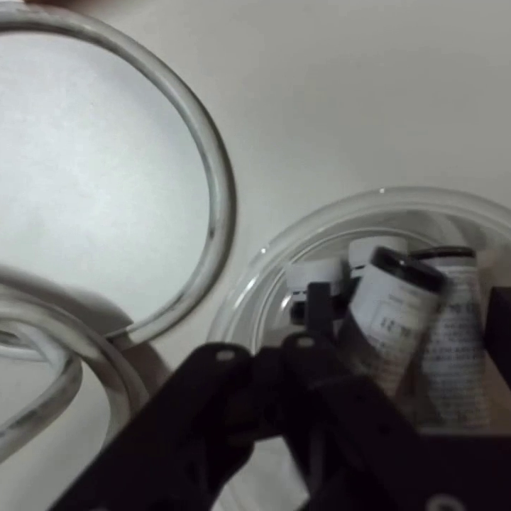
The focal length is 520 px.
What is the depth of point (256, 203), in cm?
20.9
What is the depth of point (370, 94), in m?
0.21
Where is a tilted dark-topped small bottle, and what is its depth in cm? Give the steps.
Location: (390, 316)
Edges: (349, 300), (423, 336)
Size in pixels = √((423 - 349)² + (336 - 300)²) = 82 px
Real size ≈ 2.5 cm
Depth = focal length × real size / size in pixels = 520 × 2.5 / 82 = 15.9 cm
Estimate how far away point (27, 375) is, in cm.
20.9
